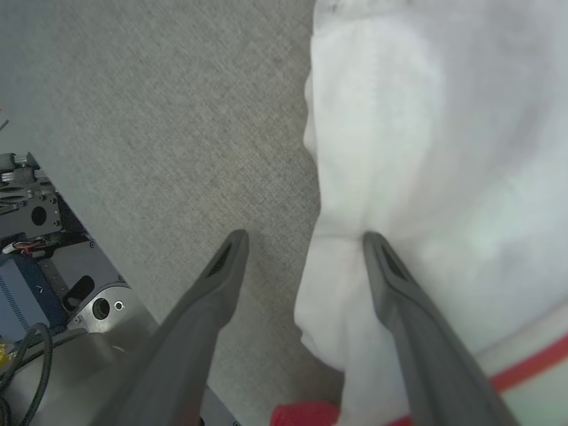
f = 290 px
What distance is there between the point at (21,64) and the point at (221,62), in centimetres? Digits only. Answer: 11
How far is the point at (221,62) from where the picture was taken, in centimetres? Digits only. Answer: 10
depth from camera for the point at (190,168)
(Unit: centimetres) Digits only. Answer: 11
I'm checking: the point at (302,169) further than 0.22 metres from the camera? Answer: no
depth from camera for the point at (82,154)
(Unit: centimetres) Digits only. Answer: 13
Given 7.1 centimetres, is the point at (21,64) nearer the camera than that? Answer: no
